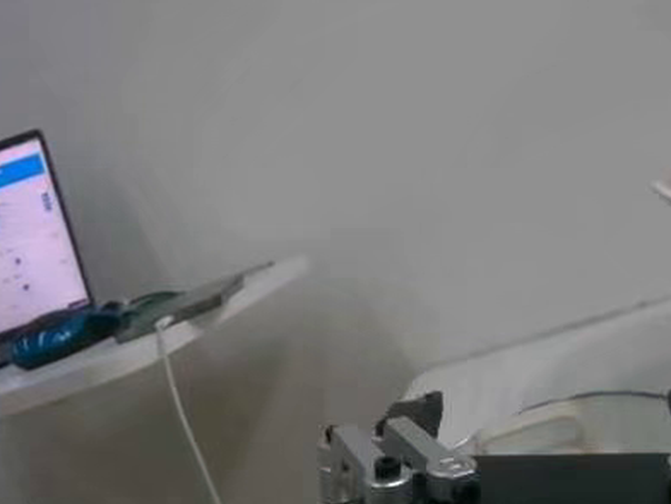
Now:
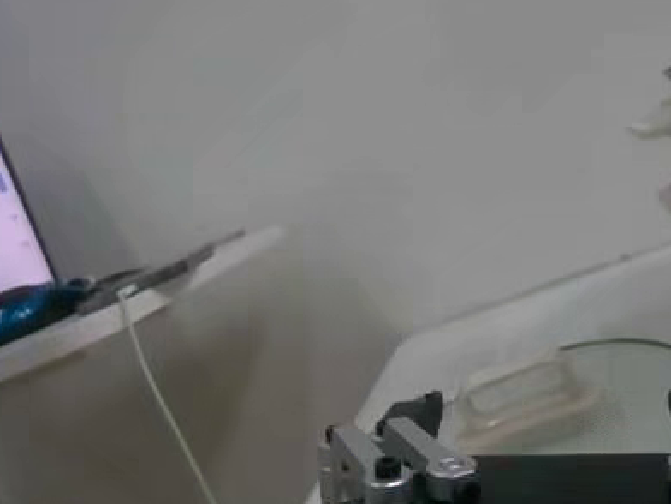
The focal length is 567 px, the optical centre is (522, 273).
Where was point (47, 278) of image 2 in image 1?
[82, 296]
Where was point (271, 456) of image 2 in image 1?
[281, 481]
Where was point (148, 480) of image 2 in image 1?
[158, 497]
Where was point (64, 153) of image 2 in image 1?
[107, 175]
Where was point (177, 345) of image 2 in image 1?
[198, 365]
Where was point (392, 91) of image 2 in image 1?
[424, 132]
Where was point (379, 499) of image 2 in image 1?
on the gripper
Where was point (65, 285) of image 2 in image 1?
[101, 308]
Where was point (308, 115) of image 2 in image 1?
[342, 151]
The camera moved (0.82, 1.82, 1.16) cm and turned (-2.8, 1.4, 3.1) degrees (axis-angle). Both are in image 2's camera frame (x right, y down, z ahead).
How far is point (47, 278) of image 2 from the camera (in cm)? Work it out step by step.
Match in image 1: (82, 296)
Lens distortion: too large to triangulate
Depth ≈ 69.8 cm
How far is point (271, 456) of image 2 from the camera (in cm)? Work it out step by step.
Match in image 1: (281, 481)
Lens distortion: small
With the camera's turn undone = (281, 481) rotated by (2.8, -1.4, -3.1) degrees = (280, 465)
Parallax in x = 280 − 271 = 9 px, too small to triangulate
Depth ≈ 89.3 cm
